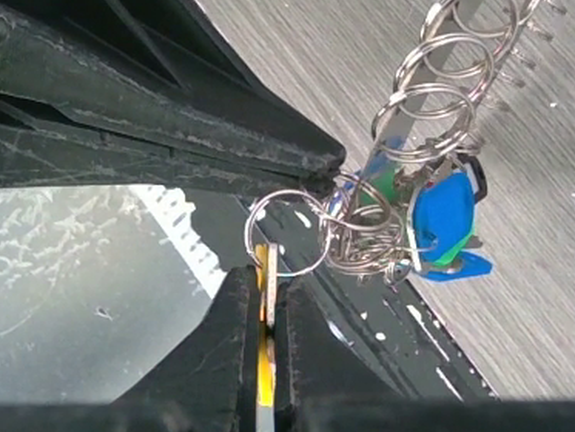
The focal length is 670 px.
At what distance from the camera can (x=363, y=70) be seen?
0.398 meters

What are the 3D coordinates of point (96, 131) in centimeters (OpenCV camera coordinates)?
(-4.0, -1.8, 14.1)

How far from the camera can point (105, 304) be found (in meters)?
0.525

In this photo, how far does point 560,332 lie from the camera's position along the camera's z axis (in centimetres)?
37.4

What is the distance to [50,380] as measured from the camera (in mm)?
571

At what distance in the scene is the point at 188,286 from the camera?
19.07 inches

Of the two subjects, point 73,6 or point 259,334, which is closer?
point 259,334

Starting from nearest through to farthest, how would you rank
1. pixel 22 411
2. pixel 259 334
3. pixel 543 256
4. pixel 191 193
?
pixel 22 411
pixel 259 334
pixel 543 256
pixel 191 193

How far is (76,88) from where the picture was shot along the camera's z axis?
5.22 inches

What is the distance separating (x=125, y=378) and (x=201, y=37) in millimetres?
415

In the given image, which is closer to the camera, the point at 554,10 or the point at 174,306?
the point at 554,10

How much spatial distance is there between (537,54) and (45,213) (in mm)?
386

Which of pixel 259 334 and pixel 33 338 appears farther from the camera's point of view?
pixel 33 338

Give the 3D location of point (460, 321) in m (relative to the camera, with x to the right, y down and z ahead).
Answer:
(0.103, 0.063, 0.399)

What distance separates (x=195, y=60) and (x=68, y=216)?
1.298ft

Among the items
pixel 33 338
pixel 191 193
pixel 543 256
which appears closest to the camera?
pixel 543 256

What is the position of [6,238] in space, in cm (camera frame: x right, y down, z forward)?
(-23.8, 1.9, 56.3)

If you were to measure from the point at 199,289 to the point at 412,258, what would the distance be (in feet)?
1.006

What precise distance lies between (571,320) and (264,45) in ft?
0.806

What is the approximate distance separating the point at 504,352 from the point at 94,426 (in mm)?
388

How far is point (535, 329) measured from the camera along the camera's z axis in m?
0.380

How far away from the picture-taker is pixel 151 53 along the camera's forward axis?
150 mm

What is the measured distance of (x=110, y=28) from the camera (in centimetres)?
15.5
